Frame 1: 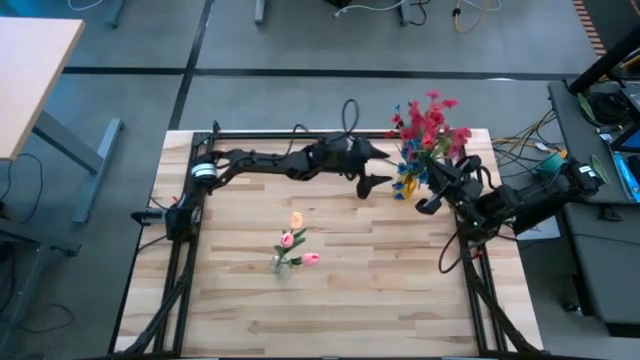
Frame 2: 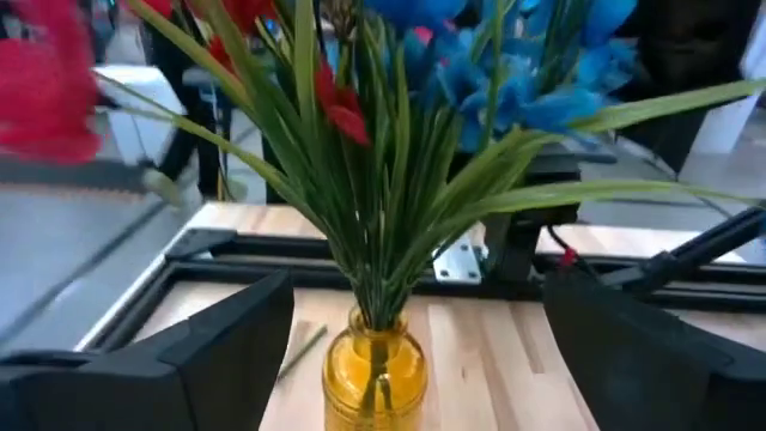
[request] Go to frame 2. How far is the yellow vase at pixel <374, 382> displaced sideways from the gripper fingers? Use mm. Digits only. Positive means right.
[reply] -17
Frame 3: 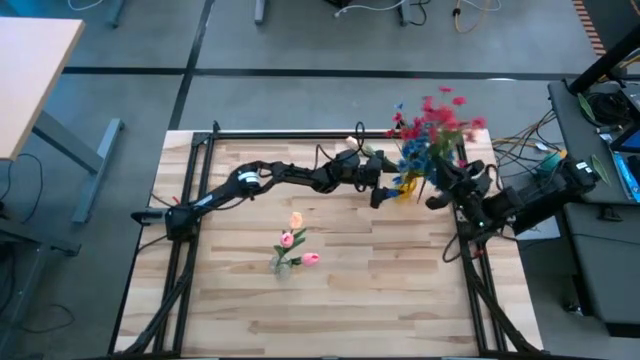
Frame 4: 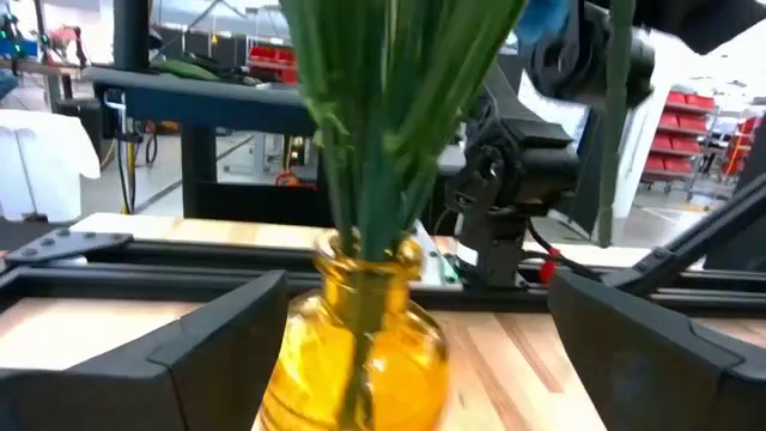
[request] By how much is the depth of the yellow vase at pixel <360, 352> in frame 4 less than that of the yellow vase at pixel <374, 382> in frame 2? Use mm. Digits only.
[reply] 94
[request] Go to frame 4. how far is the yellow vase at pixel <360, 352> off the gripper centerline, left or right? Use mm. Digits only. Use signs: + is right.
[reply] -17
